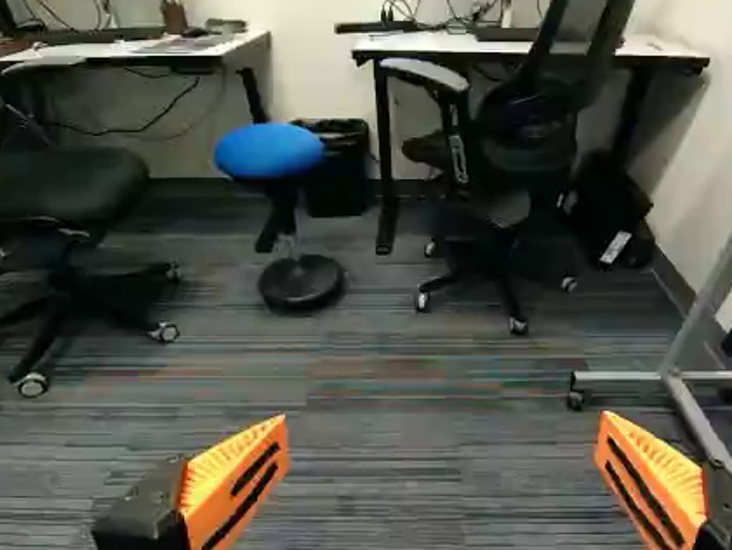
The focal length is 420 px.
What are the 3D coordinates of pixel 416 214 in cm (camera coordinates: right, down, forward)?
(27.4, -31.6, 227.6)

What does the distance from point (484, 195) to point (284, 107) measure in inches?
49.23

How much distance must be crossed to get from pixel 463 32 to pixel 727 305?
4.759 feet

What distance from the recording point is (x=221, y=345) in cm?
153.1

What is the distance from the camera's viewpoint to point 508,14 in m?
1.788

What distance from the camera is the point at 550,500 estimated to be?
2.991 ft

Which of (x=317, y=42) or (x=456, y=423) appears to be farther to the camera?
(x=317, y=42)

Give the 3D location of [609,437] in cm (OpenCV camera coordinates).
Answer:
(10.0, 6.7, 15.2)

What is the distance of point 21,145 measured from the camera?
157.1 cm

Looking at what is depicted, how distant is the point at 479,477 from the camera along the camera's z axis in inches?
38.94

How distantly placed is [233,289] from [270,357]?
47.6cm

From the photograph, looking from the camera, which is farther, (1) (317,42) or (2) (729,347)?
(1) (317,42)

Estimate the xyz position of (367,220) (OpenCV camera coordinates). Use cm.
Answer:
(1.6, -27.8, 225.4)

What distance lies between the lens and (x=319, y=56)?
6.746 feet

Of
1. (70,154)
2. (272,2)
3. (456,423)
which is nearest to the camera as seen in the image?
(456,423)

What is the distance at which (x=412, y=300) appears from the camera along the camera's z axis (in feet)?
5.432

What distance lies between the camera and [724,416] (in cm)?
104.0

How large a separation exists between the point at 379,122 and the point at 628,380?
4.898ft

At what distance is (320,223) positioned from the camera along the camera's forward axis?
225.4 cm

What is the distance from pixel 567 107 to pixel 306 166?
0.770 metres

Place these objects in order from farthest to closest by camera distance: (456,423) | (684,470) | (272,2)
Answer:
(272,2), (456,423), (684,470)

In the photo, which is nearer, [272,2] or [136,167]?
[136,167]

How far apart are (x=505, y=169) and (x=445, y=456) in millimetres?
839
